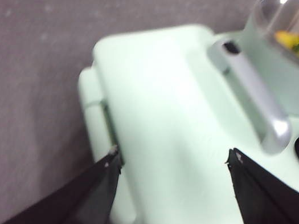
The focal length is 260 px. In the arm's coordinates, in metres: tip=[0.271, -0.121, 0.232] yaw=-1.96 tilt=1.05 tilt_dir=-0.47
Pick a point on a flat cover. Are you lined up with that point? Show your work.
Flat cover: at (171, 106)
Going straight down, the gripper lands at: (157, 221)
Offset right in the picture ≈ 0.010 m
Offset up in the picture ≈ 0.111 m
Picture right, in the arm's axes = (cos(yaw), sin(yaw)) = (cos(-1.96), sin(-1.96)) = (-0.379, -0.925)
Picture up, in the arm's axes = (-sin(yaw), cos(yaw)) = (0.925, -0.379)
Move = offset right * picture right + offset up * picture up = 0.010 * (-0.379, -0.925) + 0.111 * (0.925, -0.379) = (0.099, -0.051) m
Goal = tip + move = (0.271, -0.121) + (0.099, -0.051) = (0.370, -0.172) m
Distance to move = sqrt(0.099^2 + (-0.051)^2) = 0.111 m
Lined up (within 0.02 m)? 0.111 >= 0.02, so no
